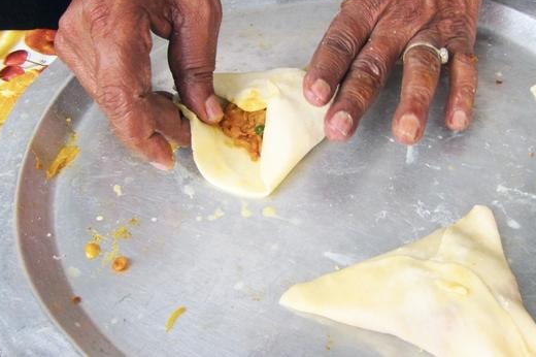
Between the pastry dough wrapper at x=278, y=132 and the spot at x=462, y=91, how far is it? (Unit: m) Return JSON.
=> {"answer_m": 0.092}
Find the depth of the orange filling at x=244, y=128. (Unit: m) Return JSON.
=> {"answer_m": 0.486}
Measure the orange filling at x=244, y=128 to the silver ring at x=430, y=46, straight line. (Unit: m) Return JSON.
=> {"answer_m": 0.104}
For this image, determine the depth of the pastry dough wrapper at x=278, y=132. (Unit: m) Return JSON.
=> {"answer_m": 0.461}
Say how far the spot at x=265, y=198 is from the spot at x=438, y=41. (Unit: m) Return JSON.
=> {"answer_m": 0.120}
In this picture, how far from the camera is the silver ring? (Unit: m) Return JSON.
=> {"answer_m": 0.468}
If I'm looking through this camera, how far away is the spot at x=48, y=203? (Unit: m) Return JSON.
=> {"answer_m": 0.449}
